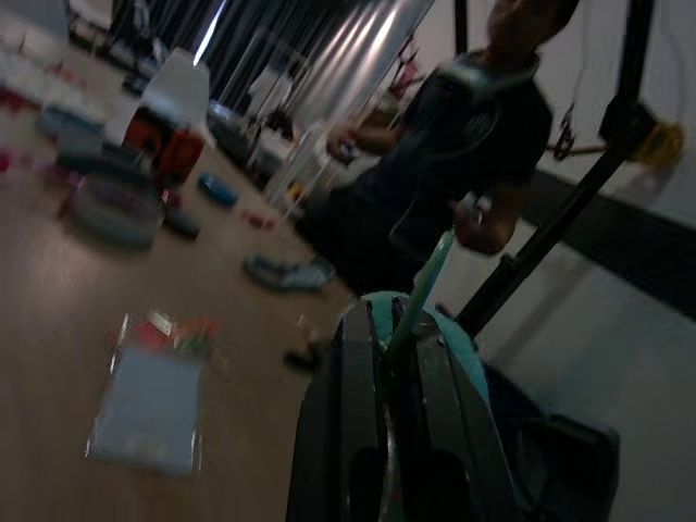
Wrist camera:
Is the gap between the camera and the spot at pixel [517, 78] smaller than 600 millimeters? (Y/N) N
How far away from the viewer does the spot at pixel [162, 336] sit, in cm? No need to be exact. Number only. 30
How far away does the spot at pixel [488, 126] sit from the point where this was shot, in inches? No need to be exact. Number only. 44
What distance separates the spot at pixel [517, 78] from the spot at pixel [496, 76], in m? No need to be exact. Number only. 0.05
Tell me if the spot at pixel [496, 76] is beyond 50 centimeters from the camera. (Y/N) Y
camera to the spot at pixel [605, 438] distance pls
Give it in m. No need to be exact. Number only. 0.30
